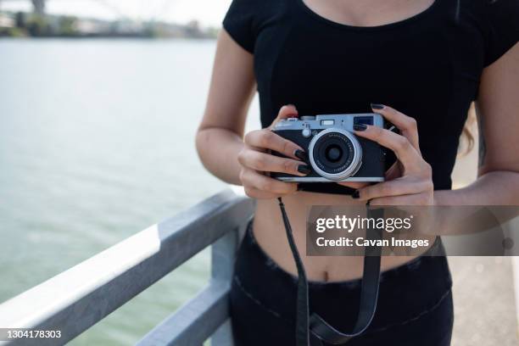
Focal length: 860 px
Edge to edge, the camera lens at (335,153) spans 0.057 m.
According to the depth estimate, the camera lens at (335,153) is 0.954 m from the camera.
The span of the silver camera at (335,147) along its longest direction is 0.128 m.
